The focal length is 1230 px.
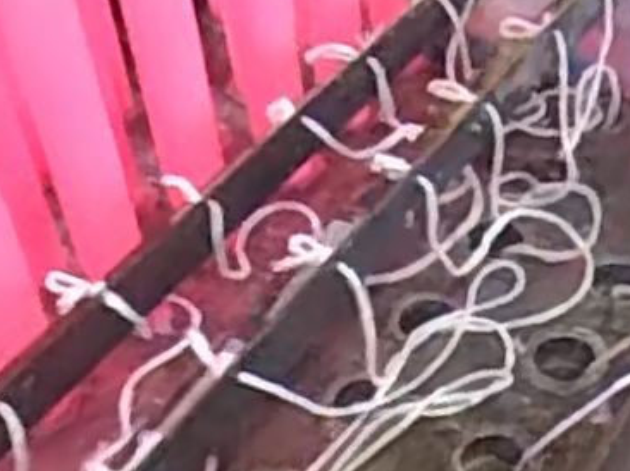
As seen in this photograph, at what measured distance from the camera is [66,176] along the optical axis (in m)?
0.45

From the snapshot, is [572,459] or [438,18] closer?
[572,459]

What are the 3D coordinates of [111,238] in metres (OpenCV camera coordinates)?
(-0.075, 0.001, 0.461)

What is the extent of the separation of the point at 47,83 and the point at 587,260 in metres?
0.21

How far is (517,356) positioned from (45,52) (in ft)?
0.63

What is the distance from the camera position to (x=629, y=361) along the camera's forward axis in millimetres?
422

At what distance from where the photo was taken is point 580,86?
1.787ft

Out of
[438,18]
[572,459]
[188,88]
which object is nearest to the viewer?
[572,459]

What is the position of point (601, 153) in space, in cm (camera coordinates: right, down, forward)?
(12.4, -3.6, 53.0)

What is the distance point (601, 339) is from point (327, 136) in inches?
4.96

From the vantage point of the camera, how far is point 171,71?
462 mm

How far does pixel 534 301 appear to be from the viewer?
46.2 cm

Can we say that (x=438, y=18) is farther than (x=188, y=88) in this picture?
Yes

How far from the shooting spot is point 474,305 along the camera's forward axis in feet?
1.52

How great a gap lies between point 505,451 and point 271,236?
0.14 meters

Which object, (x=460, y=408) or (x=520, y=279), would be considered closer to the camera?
(x=460, y=408)

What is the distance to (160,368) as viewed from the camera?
452 millimetres

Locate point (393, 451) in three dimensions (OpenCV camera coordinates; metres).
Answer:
(0.026, 0.073, 0.411)

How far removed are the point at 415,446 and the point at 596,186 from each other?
0.16 m

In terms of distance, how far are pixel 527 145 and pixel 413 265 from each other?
0.10m

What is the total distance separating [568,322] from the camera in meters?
0.46

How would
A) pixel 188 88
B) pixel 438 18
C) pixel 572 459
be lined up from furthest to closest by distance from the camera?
pixel 438 18
pixel 188 88
pixel 572 459

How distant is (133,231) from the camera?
1.506 ft
